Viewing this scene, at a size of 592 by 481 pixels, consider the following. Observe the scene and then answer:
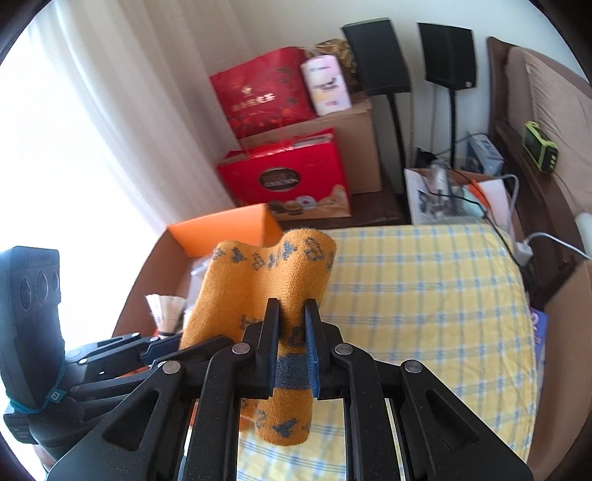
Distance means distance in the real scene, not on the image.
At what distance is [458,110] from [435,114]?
0.112 meters

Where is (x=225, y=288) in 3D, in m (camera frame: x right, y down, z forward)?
(-0.045, 0.030, 0.153)

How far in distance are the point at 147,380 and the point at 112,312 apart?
0.469 metres

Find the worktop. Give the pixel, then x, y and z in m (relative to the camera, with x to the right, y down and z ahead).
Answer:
(426,296), at (0.173, 0.065, 0.247)

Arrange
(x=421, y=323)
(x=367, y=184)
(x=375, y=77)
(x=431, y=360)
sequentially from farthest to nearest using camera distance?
(x=367, y=184) → (x=375, y=77) → (x=421, y=323) → (x=431, y=360)

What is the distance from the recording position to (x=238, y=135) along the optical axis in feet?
1.889

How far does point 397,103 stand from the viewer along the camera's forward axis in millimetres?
662

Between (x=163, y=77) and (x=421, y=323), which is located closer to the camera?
(x=421, y=323)

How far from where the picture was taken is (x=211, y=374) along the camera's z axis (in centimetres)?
6.3

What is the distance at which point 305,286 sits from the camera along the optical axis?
0.388 ft

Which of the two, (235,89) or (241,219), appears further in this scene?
(235,89)

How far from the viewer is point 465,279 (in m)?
0.236

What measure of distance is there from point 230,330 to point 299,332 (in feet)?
0.177

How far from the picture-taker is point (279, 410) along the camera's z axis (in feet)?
0.332

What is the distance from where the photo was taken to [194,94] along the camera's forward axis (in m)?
0.470

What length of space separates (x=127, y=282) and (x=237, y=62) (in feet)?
2.392

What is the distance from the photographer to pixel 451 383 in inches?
6.64

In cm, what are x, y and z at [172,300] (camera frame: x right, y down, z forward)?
(-17.8, 8.2, 30.4)
